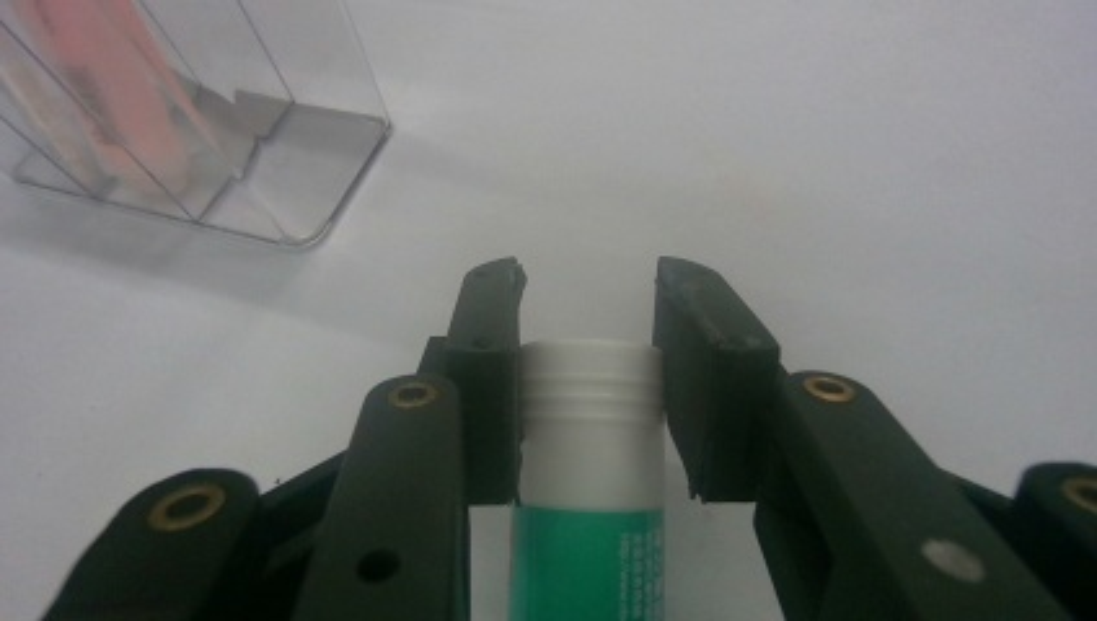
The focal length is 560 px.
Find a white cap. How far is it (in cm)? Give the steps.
Location: (591, 381)
Endpoints: (591, 340), (591, 508)
Apparent span = 508 - 340 = 168 px
True span ≈ 2.6 cm
Depth = focal length × true span / apparent span = 560 × 2.6 / 168 = 8.7 cm
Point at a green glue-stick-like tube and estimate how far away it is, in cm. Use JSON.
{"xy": [588, 511], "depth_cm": 8.5}
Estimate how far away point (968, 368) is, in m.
0.138
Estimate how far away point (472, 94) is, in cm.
20.1
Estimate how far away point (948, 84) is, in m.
0.187
